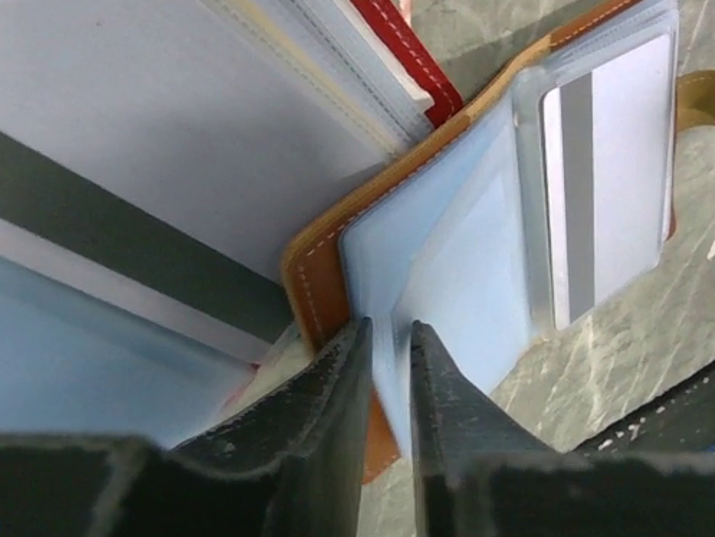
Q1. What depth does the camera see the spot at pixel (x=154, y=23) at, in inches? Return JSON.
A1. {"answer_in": 4.2}

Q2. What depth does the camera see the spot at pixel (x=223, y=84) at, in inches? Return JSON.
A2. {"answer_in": 4.5}

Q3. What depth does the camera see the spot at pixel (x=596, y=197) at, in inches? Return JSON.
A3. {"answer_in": 7.4}

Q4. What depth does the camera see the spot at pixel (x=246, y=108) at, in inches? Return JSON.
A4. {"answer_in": 4.7}

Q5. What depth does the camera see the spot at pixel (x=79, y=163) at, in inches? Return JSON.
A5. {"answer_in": 4.3}

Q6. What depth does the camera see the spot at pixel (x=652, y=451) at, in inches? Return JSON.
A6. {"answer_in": 12.2}

